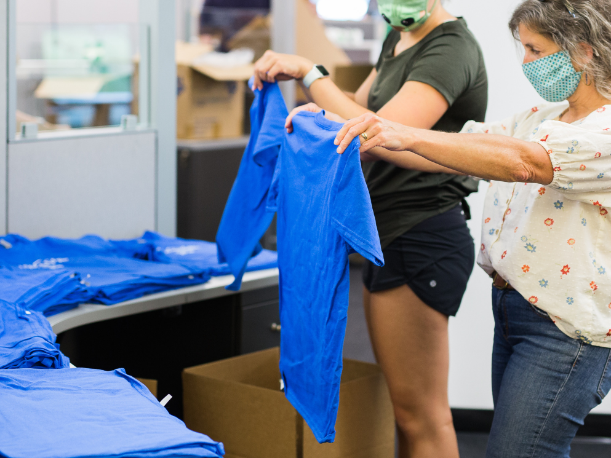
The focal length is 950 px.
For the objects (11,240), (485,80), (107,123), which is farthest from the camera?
(107,123)

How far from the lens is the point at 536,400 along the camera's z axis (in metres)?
1.52

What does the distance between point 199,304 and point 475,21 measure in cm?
131

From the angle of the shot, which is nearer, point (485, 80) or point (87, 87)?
point (485, 80)

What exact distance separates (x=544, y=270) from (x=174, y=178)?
153 centimetres

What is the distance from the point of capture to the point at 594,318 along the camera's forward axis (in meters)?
1.48

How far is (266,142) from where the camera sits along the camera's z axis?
6.18ft

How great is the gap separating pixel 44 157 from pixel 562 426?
1.54m

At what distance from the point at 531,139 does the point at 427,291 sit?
1.28ft

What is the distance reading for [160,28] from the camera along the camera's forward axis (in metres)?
2.75

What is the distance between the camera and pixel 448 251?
70.7 inches

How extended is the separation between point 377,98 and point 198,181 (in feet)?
6.20

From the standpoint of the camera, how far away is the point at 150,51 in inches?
109

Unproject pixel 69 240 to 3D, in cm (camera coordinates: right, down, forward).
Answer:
(-59, 3, 233)

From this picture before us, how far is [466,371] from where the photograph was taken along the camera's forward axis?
319cm

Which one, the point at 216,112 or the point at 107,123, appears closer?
the point at 107,123

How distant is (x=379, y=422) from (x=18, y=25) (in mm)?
1422

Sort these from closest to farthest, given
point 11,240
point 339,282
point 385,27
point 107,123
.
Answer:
point 339,282
point 11,240
point 107,123
point 385,27

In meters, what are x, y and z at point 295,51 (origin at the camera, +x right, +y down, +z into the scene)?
(-0.06, -0.93, 4.96)

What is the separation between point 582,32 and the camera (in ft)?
4.89

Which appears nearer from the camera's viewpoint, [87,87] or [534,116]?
[534,116]

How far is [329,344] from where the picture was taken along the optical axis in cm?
157

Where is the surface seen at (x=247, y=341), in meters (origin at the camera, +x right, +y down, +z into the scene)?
(-0.15, 0.29, 2.45)
